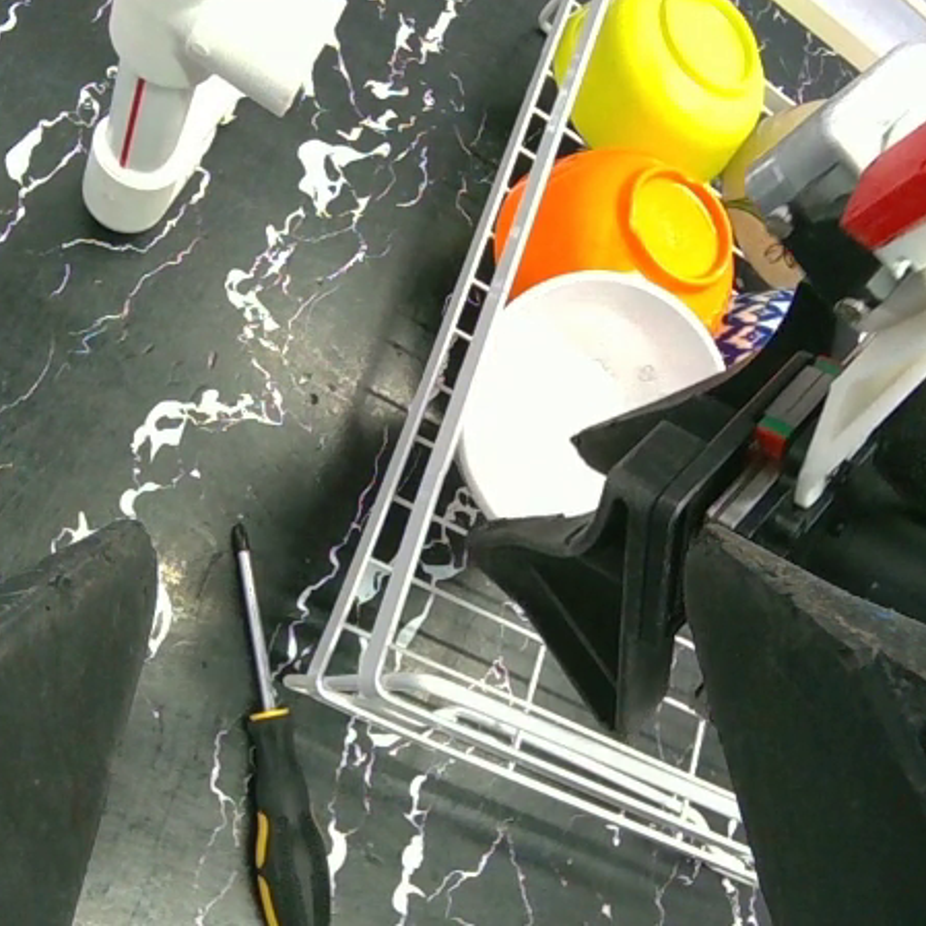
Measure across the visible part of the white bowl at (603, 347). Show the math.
Real size ~ 10.8 cm
Edge pixels: (472, 494), (657, 288)
Apparent size = sqrt((657 - 472)**2 + (494 - 288)**2) = 277 px
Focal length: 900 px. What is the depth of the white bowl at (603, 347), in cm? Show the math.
Depth = focal length * real size / apparent size = 900 * 10.8 / 277 = 35.1 cm
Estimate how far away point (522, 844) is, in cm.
37.8
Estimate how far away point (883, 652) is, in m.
0.09
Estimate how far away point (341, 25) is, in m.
0.45
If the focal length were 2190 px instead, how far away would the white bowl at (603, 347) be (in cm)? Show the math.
Depth = focal length * real size / apparent size = 2190 * 10.8 / 277 = 85.4 cm
